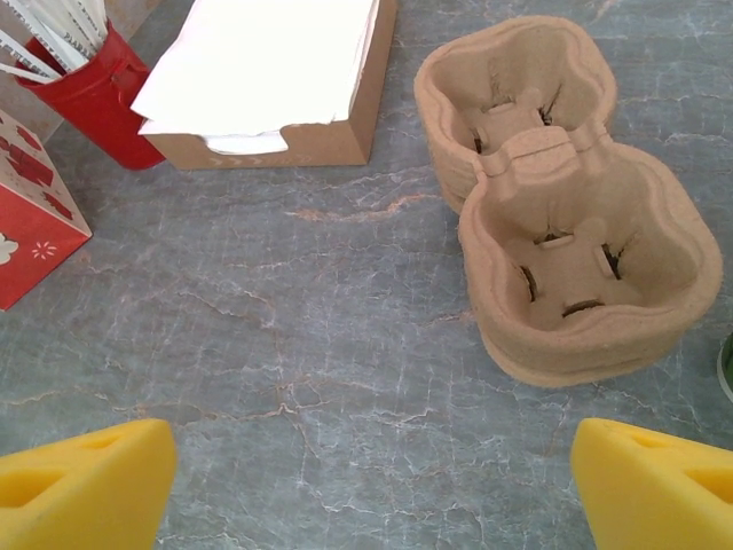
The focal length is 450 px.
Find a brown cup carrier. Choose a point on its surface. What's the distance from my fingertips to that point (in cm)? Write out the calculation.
Where the fingertips would meet: pixel (372, 439), depth ≈ 9.3 cm
Brown cup carrier: pixel (593, 262), depth ≈ 24.5 cm
Forward = object depth - fingertip depth = 24.5 - 9.3 = 15.2 cm
Right of the fingertips ≈ 12.2 cm
Down from the fingertips ≈ -4.0 cm
Distance = √(forward² + right² + down²) = √(15.2² + 12.2² + (-4.0)²) = 19.9 cm
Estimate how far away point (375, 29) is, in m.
0.392
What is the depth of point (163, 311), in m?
0.390
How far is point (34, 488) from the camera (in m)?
0.071
